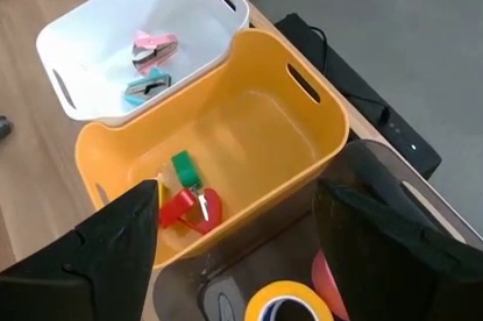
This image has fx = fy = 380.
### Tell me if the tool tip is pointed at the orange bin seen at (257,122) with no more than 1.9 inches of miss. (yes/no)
no

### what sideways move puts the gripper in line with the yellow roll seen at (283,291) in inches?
right 1.7 inches

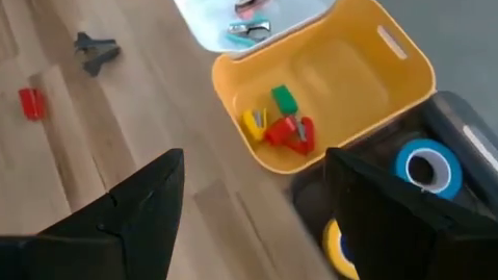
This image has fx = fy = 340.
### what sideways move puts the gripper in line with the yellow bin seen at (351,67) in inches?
right 5.7 inches

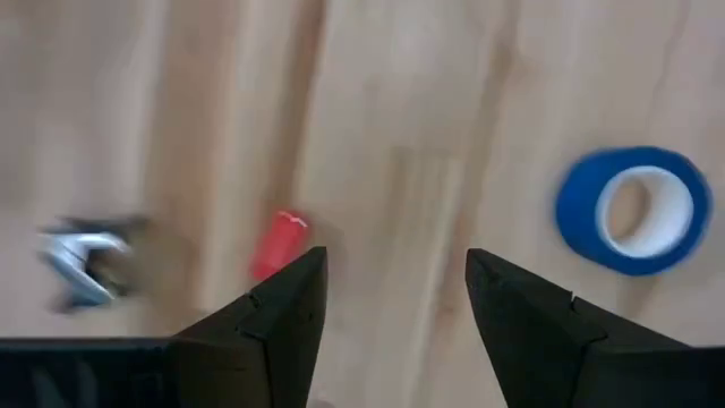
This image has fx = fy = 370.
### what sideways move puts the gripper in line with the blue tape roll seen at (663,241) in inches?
right 5.3 inches

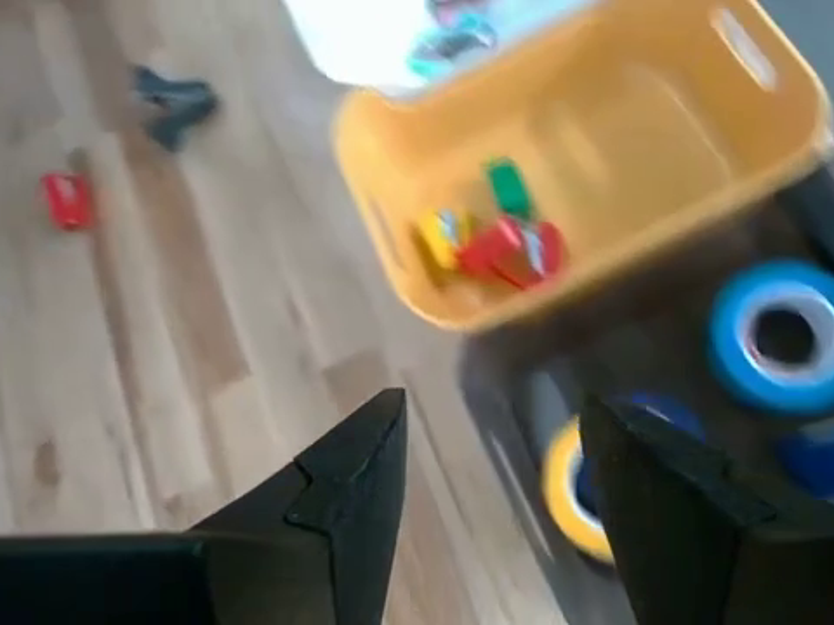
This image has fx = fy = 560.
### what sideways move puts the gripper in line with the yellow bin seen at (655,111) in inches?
right 4.4 inches

